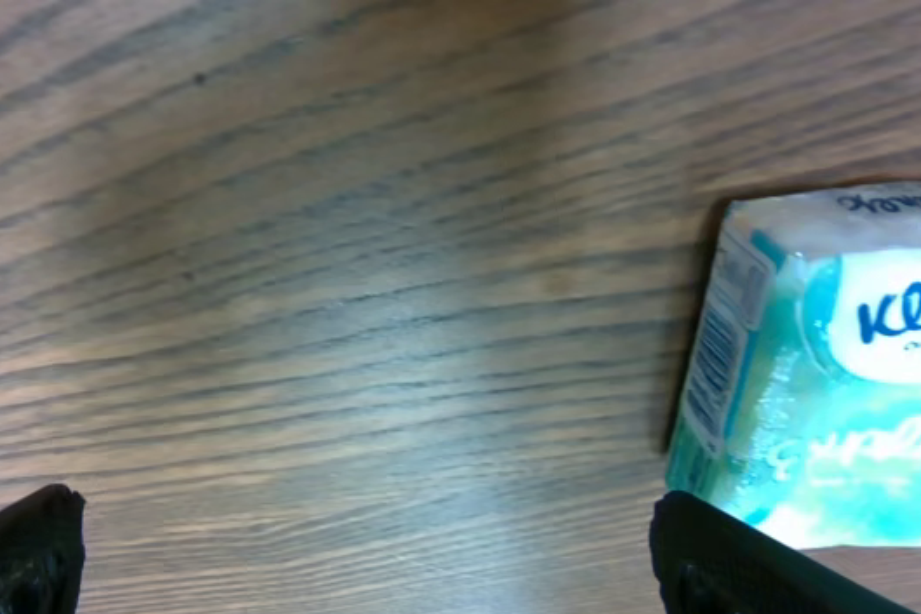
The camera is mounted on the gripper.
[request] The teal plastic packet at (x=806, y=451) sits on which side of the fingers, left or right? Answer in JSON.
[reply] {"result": "right"}
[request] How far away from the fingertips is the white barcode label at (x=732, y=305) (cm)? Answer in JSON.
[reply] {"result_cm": 7.5}
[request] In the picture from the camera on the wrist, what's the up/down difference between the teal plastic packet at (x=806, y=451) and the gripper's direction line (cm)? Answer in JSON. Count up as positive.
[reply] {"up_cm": 0.5}
